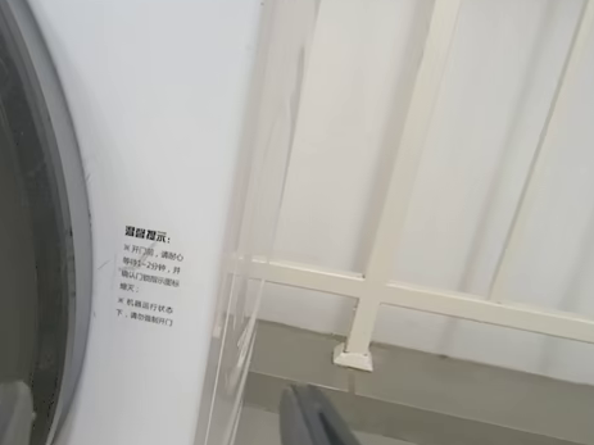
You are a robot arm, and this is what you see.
please estimate depth for the point at (354, 346)
[1] 4.2 feet
[2] 2.8 feet
[1]

What's the distance from my viewpoint to the point at (525, 92)?
[1] 2.2 feet
[2] 15.0 feet
[3] 4.2 feet
[4] 8.0 feet
[3]

From where this photo was taken, how far away is the point at (358, 108)?
[1] 13.4 feet
[2] 23.8 feet
[3] 7.5 feet
[4] 4.2 feet
[4]

How far off is the point at (376, 348) from whoever took this picture?
[1] 1.5 feet
[2] 2.6 feet
[3] 4.6 feet
[3]

